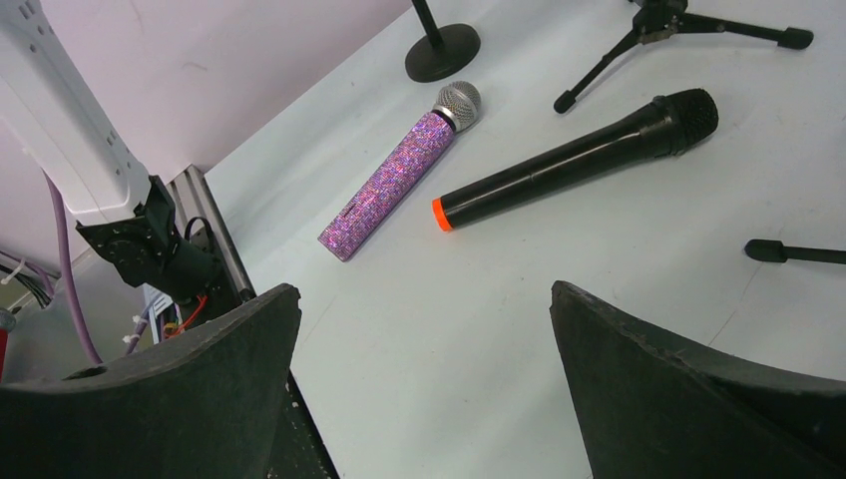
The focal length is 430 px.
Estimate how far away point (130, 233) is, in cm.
40.6
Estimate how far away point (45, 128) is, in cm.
33.0
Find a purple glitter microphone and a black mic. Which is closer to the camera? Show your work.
Purple glitter microphone: pixel (453, 114), depth ≈ 46.0 cm
Black mic: pixel (676, 120), depth ≈ 32.9 cm
Depths: 32.9 < 46.0
Closer to the camera: black mic
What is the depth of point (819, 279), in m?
0.27
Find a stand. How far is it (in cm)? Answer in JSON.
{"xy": [445, 50], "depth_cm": 58.4}
